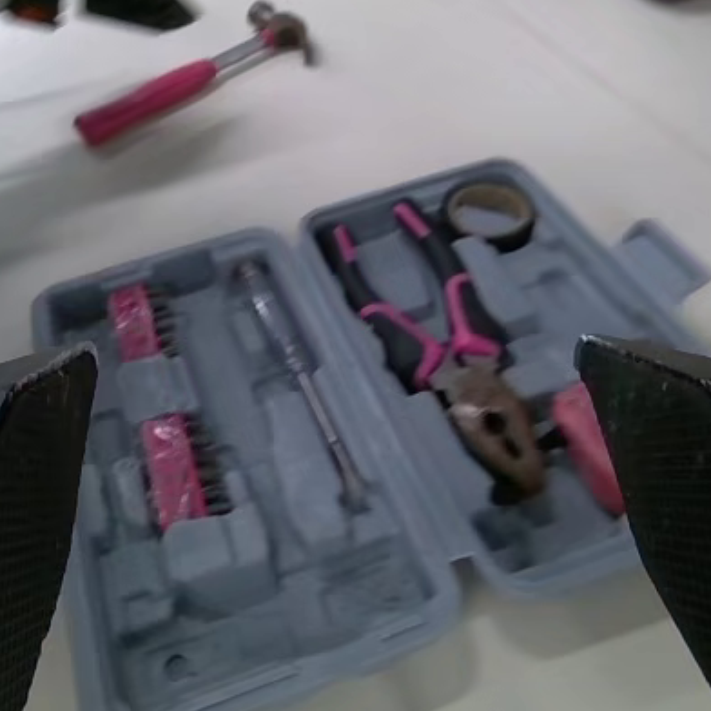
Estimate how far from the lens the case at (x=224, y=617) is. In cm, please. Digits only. 23.1
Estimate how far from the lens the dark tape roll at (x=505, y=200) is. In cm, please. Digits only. 34.5
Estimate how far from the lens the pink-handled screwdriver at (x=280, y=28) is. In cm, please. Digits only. 48.7
